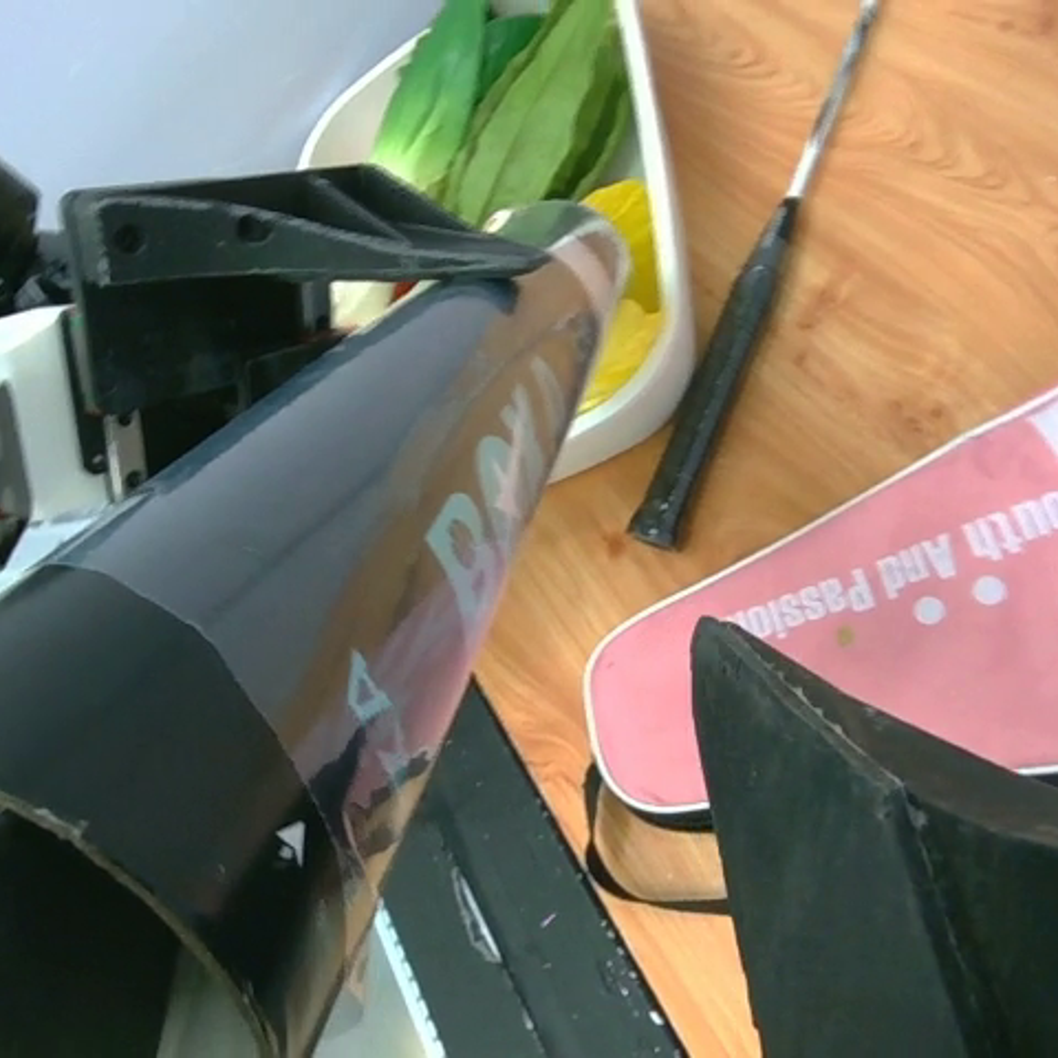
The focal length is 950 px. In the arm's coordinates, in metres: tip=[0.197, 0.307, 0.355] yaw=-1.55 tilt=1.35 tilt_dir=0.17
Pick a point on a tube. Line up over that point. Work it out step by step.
Tube: pixel (267, 574)
Where the gripper would land: (424, 637)
Gap right in the image ≈ 0.006 m (as if seen from straight overhead; perspective puts the point's pixel left of the landing spot)
Gap up in the image ≈ -0.003 m
Image right, in the arm's axes = (cos(yaw), sin(yaw)) = (cos(-1.55), sin(-1.55)) = (0.021, -1.000)
Image up, in the arm's axes = (-sin(yaw), cos(yaw)) = (1.000, 0.021)
Move = gap right · image right + gap up · image up = 0.006 · (0.021, -1.000) + (-0.003) · (1.000, 0.021) = (-0.003, -0.006) m
Goal = tip + move = (0.197, 0.307) + (-0.003, -0.006) = (0.194, 0.301) m
Distance to move = √((-0.003)² + (-0.006)²) = 0.007 m
Lined up to begin with (within 0.02 m)? 0.007 < 0.02, so yes
